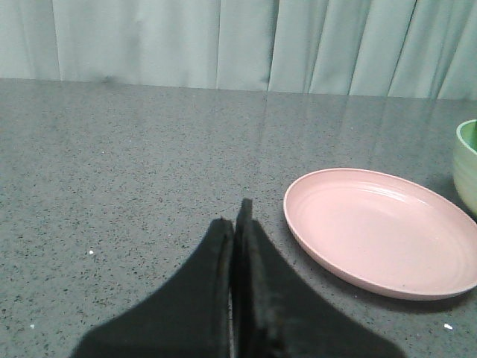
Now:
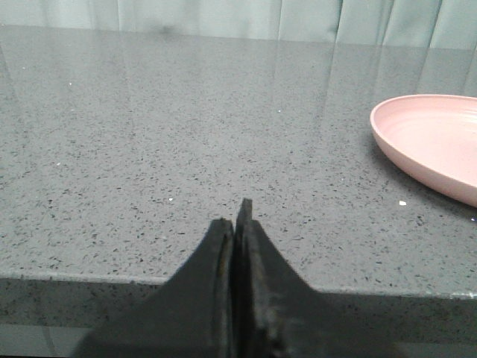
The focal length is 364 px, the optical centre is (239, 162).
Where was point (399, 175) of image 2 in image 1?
[306, 254]
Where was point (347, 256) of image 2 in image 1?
hidden
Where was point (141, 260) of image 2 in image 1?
out of view
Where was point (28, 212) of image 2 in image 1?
out of view
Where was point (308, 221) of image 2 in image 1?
hidden
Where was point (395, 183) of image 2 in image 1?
[301, 263]
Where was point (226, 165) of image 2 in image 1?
[162, 255]
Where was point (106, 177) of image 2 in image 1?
[53, 278]
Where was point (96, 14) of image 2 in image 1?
[36, 65]
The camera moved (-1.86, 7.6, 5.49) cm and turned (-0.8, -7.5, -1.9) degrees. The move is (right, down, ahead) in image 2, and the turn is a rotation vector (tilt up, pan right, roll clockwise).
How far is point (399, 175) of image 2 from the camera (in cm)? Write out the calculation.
Same point in image 1: (306, 254)
Lens distortion: small
Without the rotation = (306, 254) rotated by (0.8, 7.5, 1.9) degrees = (353, 255)
Shift in y = 255 - 175 = 80 px
Pixels from centre = 255 - 162 = 93 px
Depth = (focal length * move down - pixels from centre * move ahead) / shift = (364 * 7.6 - 93 * 5.49) / 80 = (2766.4 - 510.57) / 80 = 2255.83 / 80 = 28.2 cm
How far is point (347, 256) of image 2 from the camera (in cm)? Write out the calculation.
Same point in image 1: hidden, so can't triangulate
Estimated depth ≈ 20.5 cm
